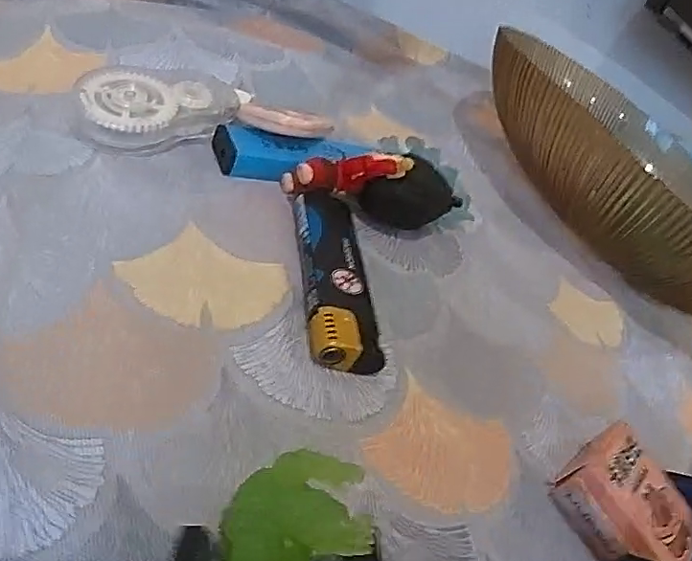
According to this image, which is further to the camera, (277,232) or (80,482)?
(277,232)

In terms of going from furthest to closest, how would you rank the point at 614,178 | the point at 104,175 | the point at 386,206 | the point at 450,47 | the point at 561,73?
the point at 450,47 → the point at 561,73 → the point at 614,178 → the point at 386,206 → the point at 104,175

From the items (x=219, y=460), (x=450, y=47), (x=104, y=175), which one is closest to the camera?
(x=219, y=460)

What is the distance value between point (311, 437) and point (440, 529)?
0.04 meters

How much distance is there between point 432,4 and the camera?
482 mm

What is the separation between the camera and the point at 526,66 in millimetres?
297

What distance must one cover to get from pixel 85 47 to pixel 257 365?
188mm

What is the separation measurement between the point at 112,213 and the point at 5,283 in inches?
1.93

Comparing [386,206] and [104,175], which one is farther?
[386,206]

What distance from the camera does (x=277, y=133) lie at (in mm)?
246

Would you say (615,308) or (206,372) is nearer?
(206,372)

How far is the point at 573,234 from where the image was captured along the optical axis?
34.7 centimetres

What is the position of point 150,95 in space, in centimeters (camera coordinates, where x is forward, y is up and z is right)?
(22.7, 7.9, -7.7)

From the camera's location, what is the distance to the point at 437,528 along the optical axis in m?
0.15

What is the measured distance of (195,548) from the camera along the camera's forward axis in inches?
3.77

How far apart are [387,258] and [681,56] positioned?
598 millimetres

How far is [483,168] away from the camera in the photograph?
355mm

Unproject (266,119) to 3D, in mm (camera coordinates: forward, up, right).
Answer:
(236, 67, -31)

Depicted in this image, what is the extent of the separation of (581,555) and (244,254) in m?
0.15

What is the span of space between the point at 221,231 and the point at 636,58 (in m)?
0.59

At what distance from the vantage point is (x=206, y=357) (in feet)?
0.52

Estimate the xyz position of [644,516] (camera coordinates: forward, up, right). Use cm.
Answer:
(16.7, -7.2, 10.2)

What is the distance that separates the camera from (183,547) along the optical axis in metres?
0.10
